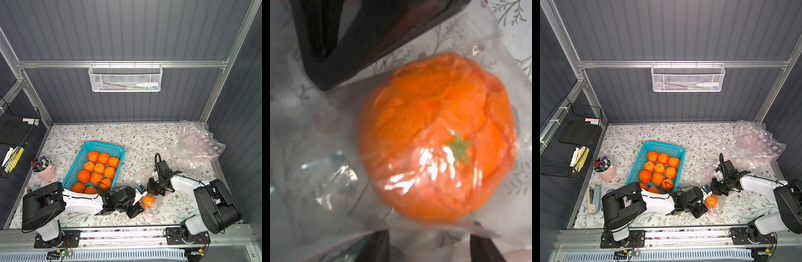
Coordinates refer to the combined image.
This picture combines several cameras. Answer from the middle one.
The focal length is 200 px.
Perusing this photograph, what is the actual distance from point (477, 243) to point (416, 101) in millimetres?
61

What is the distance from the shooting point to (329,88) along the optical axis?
0.330 ft

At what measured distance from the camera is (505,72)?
13.2 centimetres

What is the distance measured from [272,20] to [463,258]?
0.156m

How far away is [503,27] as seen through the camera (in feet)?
0.457

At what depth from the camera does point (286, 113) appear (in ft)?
0.345

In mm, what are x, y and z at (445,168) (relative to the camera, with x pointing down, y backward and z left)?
(14, -78, -18)

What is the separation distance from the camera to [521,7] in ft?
0.479

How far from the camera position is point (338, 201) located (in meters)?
0.102

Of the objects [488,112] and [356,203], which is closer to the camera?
[488,112]

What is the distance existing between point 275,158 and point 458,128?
0.085 meters

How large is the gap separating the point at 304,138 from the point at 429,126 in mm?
65

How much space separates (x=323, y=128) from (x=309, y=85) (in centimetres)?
2.3

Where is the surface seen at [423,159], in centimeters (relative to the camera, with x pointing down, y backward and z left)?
(1.1, -7.8, -0.9)

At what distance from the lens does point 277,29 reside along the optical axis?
0.111 m

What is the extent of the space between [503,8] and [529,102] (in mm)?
74

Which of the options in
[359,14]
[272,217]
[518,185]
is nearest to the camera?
[359,14]

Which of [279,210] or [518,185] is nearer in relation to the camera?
[279,210]

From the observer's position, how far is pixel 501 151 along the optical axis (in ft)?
0.272

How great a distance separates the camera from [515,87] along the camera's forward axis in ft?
0.433

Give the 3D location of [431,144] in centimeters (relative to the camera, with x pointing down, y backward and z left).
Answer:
(0.5, -7.7, -1.2)

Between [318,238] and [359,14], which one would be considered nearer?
[359,14]

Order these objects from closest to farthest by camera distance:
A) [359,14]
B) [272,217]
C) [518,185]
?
[359,14], [272,217], [518,185]
